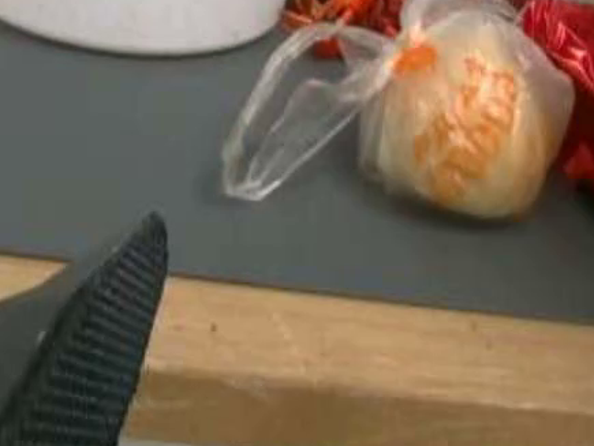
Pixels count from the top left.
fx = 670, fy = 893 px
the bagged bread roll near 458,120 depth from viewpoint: 244 millimetres
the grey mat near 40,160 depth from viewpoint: 259 millimetres
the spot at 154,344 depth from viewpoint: 197 millimetres
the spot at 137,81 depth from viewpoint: 319 millimetres
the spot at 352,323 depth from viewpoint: 213 millimetres
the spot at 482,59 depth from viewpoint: 247 millimetres
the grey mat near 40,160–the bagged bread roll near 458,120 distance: 156 millimetres
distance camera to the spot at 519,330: 221 millimetres
